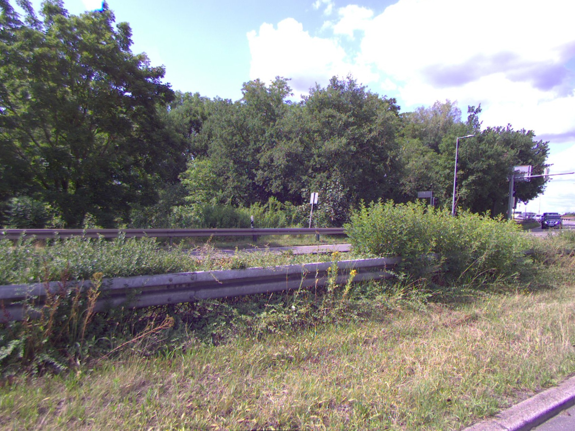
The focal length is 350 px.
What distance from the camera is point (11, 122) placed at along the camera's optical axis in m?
12.4

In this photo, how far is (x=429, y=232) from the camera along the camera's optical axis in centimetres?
570

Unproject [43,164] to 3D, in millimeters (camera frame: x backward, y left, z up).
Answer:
(-14107, 9971, 1993)

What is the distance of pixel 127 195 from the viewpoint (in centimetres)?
1688

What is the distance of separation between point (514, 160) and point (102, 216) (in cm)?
4658

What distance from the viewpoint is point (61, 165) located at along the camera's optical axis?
14.1 m

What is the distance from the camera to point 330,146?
21431mm

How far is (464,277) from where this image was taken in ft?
19.8

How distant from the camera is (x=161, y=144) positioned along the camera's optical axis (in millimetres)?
14919

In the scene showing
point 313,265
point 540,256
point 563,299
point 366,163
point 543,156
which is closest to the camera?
point 313,265

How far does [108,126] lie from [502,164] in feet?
128

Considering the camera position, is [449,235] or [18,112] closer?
[449,235]

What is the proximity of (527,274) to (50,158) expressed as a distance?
15579mm

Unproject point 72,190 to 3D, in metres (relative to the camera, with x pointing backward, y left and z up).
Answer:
(-15.95, 9.93, 1.12)

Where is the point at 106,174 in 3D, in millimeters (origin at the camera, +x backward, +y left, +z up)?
(-15537, 8079, 1779)

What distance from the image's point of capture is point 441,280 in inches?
232

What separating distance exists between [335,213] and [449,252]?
15169 millimetres

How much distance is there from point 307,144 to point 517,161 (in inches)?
1251

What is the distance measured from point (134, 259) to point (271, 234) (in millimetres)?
14714

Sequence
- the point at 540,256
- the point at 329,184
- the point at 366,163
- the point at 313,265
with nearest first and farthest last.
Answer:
1. the point at 313,265
2. the point at 540,256
3. the point at 329,184
4. the point at 366,163

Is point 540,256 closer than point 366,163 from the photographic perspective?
Yes

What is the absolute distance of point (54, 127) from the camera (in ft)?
42.7
